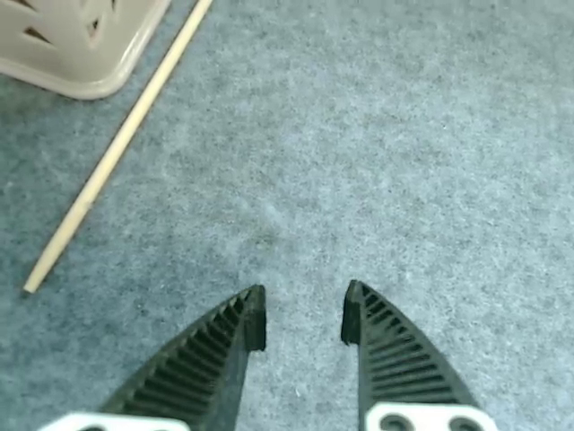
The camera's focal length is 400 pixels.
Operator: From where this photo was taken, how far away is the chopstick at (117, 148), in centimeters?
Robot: Approximately 17.1 cm.
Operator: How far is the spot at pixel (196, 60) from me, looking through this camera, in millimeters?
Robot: Roughly 200 mm from the viewpoint.
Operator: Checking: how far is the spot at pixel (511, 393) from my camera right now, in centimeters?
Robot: About 17.1 cm from the camera.
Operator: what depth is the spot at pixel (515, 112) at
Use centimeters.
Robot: Somewhere near 22.9 cm.
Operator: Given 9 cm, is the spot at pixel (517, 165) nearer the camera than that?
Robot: No.
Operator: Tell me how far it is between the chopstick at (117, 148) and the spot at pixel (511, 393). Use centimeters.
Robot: approx 19.6 cm
